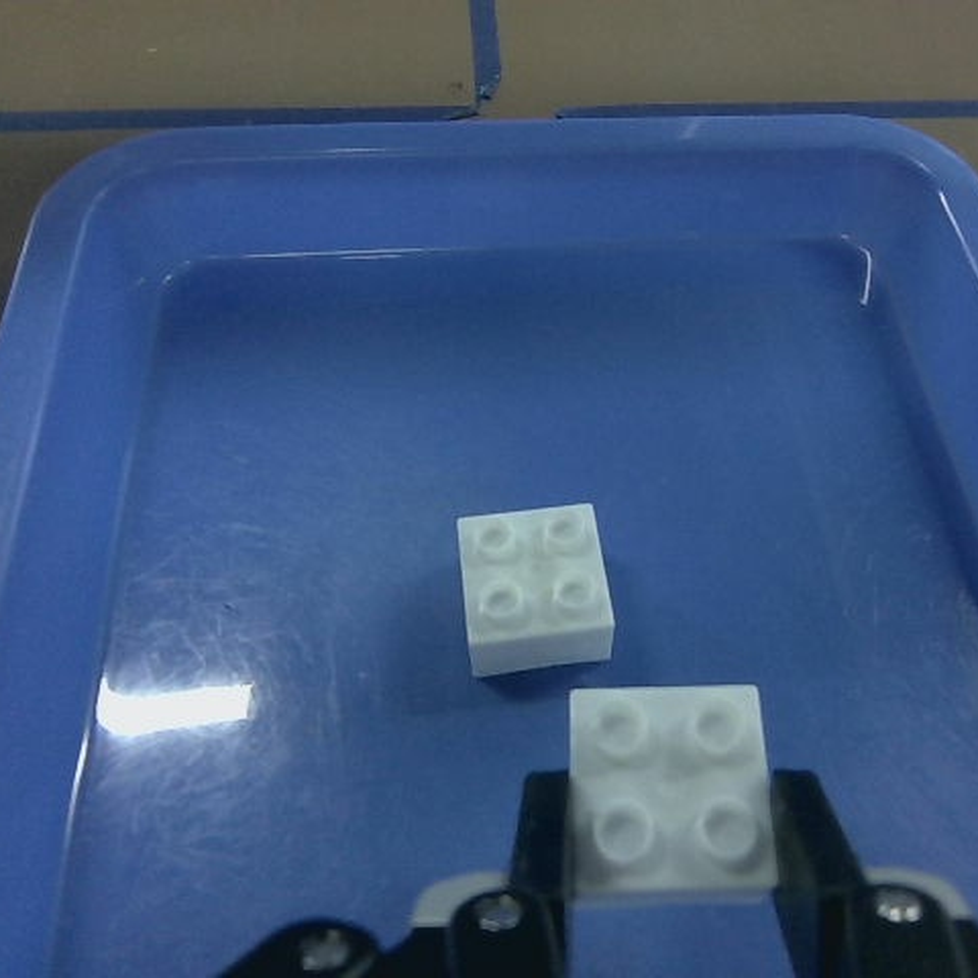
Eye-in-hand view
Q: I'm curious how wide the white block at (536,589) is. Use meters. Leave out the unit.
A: 0.031
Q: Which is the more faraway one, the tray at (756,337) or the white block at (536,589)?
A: tray
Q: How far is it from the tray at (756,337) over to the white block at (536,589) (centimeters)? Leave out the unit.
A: 11.7
